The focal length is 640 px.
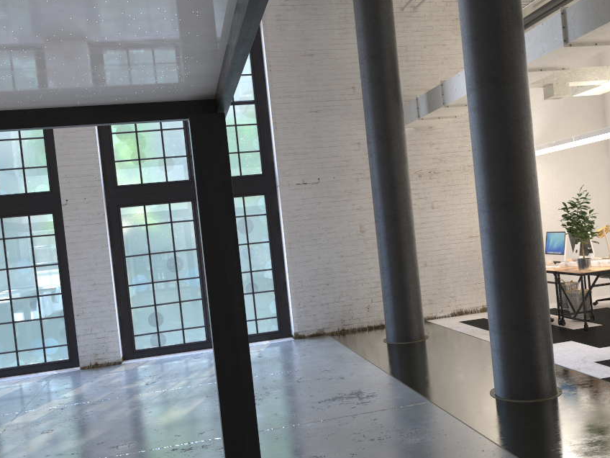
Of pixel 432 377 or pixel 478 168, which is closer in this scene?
pixel 478 168

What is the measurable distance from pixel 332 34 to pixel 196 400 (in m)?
5.84

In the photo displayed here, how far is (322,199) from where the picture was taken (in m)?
9.59

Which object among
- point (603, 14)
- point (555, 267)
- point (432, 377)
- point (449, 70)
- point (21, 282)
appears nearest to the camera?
point (603, 14)

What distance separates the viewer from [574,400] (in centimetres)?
517

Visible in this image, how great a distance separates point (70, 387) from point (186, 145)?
12.3 feet

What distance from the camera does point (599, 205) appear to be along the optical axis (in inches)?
413

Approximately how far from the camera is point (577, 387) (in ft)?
18.1

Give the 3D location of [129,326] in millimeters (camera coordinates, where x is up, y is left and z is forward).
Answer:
(-1409, 2527, 9287)

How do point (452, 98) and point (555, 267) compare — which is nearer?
point (452, 98)

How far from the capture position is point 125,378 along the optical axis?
8.00m

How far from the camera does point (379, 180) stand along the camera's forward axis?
8.38 m

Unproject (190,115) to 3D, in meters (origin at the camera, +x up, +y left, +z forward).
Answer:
(0.50, 0.50, 2.85)

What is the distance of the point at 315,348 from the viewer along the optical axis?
340 inches

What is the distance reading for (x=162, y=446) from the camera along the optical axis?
17.0 feet

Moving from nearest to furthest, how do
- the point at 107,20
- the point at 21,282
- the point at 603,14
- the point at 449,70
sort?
the point at 107,20, the point at 603,14, the point at 21,282, the point at 449,70

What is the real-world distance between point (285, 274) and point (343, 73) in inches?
124

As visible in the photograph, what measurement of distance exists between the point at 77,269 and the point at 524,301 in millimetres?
6169

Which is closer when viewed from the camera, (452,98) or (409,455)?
(409,455)

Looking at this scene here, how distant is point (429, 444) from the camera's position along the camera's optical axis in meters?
4.54

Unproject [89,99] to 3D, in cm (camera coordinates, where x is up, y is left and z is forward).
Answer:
(55, 92, 278)

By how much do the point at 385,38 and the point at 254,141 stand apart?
2.57 metres

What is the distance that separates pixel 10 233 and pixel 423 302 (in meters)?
6.10
